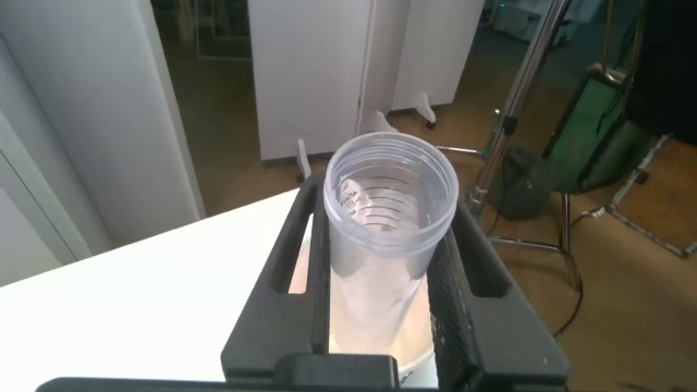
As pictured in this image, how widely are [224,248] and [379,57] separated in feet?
4.06

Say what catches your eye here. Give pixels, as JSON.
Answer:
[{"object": "blue-and-white paper cup", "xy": [413, 364]}, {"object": "clear graduated test tube", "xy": [387, 250]}]

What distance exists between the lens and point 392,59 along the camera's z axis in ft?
4.96

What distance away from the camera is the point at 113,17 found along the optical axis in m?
0.63

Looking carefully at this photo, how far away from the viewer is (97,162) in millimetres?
868

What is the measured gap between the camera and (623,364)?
3.170ft

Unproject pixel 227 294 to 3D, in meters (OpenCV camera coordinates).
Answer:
(-0.079, 0.063, 0.236)

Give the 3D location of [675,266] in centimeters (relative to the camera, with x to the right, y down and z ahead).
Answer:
(118.2, 23.8, 125.2)

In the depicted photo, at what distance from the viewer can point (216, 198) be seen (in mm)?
1325

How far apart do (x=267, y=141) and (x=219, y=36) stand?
1320 mm

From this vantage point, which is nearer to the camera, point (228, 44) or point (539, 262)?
point (539, 262)

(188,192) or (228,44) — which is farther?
(228,44)

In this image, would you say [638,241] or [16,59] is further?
[638,241]

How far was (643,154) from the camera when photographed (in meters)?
1.31

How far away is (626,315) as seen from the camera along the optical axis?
1.08 m

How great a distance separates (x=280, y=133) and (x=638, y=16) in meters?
1.14

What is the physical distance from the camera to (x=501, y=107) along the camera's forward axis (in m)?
2.06

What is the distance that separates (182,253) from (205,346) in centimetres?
7.7
